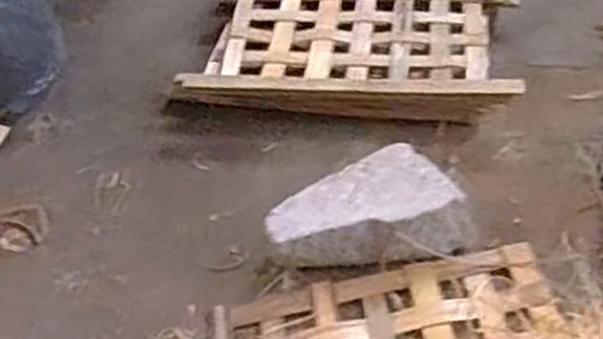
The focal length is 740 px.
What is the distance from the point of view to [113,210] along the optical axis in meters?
0.900

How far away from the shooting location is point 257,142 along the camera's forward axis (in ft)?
3.067

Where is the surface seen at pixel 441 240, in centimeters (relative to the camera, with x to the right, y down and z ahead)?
(15.0, 7.6, 78.7)

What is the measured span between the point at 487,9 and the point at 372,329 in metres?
0.499

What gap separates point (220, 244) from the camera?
846 millimetres

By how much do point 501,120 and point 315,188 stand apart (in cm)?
28.4

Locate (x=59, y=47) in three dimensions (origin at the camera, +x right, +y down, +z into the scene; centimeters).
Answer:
(-32.8, -16.5, 102.4)

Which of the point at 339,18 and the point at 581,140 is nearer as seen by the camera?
the point at 581,140

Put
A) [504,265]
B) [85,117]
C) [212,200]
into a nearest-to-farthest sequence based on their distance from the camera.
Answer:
[504,265]
[212,200]
[85,117]

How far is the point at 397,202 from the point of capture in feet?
2.598

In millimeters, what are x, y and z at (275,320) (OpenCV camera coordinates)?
(-26, 158, 775)

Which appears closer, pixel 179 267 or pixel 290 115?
pixel 179 267

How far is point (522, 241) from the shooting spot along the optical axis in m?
0.802

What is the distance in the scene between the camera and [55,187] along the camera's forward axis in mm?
922

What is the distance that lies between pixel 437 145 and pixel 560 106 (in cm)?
17.9

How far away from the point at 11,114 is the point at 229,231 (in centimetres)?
35.7

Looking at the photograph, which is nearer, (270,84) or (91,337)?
(91,337)

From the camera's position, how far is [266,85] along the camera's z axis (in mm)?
959

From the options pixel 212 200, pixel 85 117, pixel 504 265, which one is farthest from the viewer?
pixel 85 117

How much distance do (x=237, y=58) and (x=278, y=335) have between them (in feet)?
1.279

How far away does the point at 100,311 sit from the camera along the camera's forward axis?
2.655 ft

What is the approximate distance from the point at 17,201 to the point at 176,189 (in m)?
0.193

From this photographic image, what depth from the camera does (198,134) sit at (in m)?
0.949
